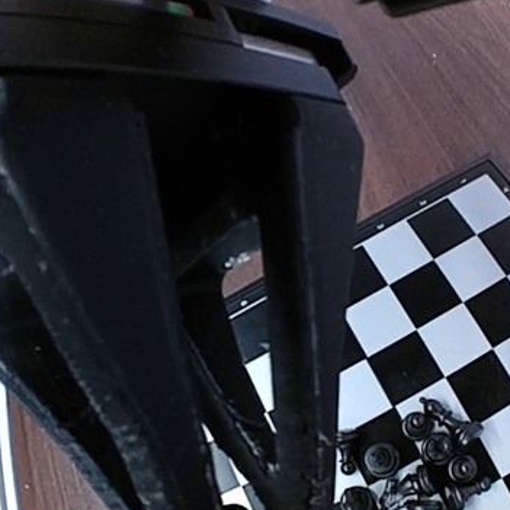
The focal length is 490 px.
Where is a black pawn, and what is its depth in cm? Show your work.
Location: (382, 458)
Opposite edges: (363, 461), (400, 461)
Apparent size = 400 - 363 = 37 px
Real size ≈ 1.9 cm
Distance from the camera = focal length * real size / apparent size = 490 * 1.9 / 37 = 25.2 cm
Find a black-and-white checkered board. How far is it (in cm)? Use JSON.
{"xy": [472, 314], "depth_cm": 26.1}
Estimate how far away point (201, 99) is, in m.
0.070
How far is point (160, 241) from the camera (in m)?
0.060
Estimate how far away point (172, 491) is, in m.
0.064
